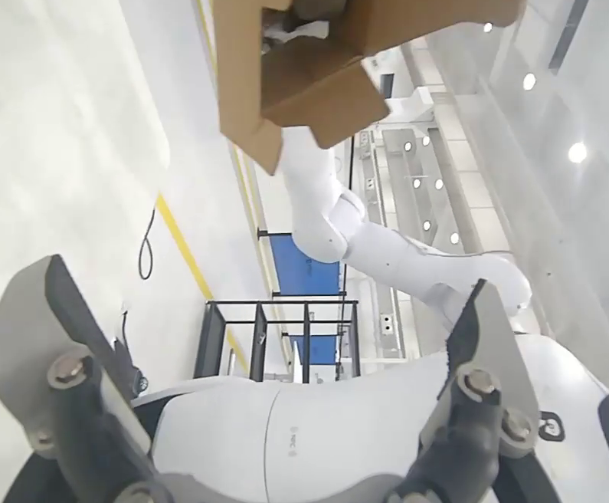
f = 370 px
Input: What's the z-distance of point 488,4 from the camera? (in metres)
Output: Roughly 0.139 m
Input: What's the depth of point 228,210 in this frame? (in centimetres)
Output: Roughly 332.0 cm
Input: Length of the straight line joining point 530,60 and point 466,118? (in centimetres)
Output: Roughly 116.0 cm
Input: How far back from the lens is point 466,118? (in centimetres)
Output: Roughly 563.2 cm
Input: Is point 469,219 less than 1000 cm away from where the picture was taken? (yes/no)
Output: Yes
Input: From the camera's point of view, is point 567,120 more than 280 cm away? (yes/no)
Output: Yes
